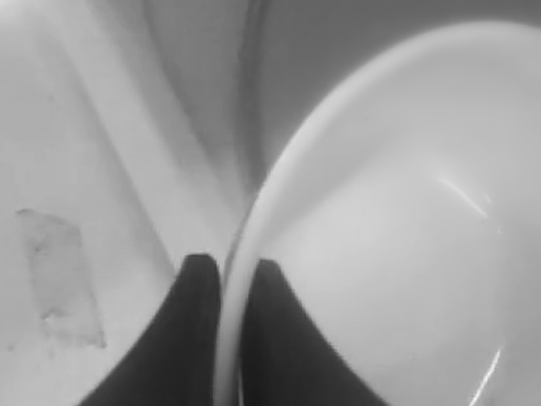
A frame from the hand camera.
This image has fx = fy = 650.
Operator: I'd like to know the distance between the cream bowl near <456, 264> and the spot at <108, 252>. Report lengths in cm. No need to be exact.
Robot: 12 cm.
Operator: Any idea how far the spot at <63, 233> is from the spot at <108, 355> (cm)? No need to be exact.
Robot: 4 cm.
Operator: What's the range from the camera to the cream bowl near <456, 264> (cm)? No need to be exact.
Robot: 17 cm.
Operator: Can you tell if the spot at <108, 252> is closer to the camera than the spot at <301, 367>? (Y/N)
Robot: N.
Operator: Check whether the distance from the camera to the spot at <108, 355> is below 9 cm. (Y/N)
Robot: N.
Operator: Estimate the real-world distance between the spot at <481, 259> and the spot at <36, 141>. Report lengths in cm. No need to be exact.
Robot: 15 cm.
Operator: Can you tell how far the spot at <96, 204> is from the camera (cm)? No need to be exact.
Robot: 23 cm.
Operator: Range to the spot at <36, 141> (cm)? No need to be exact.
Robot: 23 cm.
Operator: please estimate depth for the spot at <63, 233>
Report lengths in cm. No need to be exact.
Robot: 22 cm.
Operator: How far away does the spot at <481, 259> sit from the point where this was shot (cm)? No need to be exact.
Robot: 17 cm.
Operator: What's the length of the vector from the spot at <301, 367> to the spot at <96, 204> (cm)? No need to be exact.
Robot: 16 cm.
